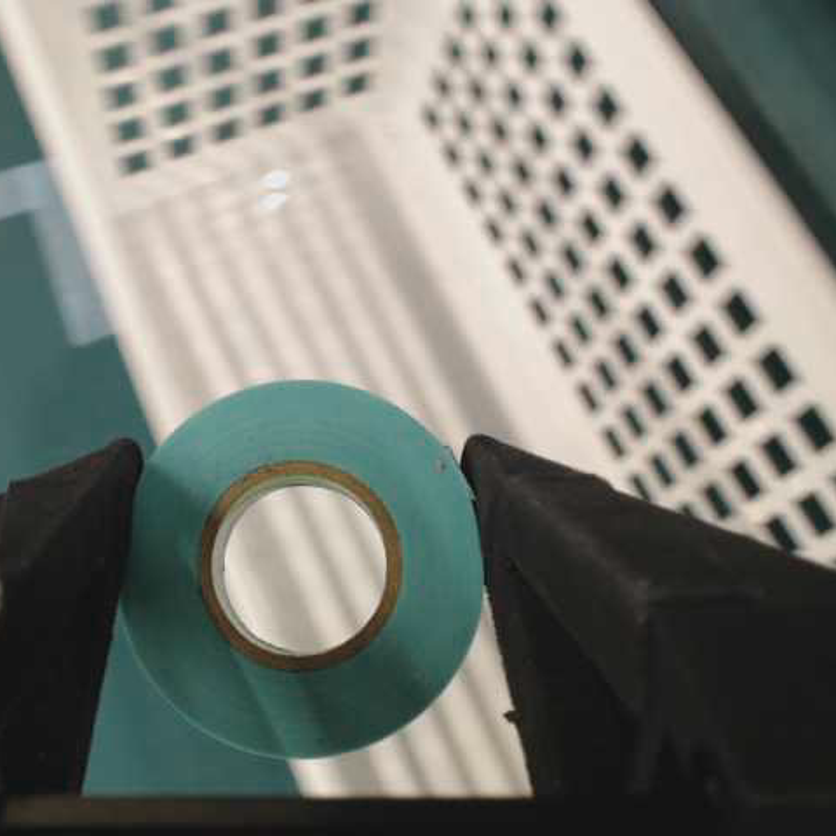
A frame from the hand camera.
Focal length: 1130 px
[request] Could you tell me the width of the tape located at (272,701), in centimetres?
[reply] That'd be about 5 centimetres.
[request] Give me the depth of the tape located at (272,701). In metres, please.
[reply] Close to 0.15 metres.
